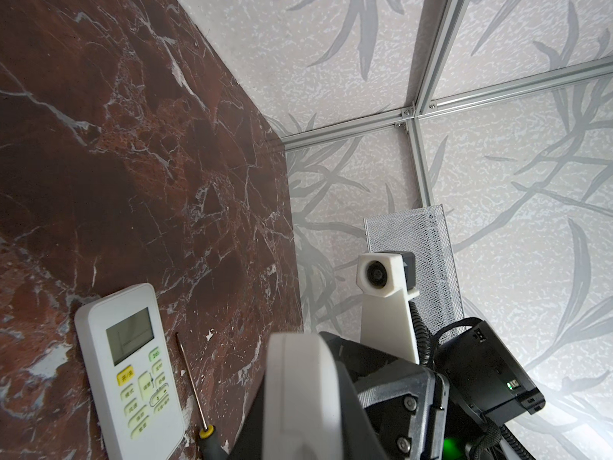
I want to know how far the point at (x=309, y=147) is from the camera.
1. 78.5 cm
2. 133.1 cm
1.
I want to know how far the point at (x=87, y=275) is from the camera.
1. 18.3 cm
2. 8.4 cm
1.
I want to know how far the point at (x=360, y=214) is from the camera.
1. 73.5 cm
2. 149.3 cm
1.
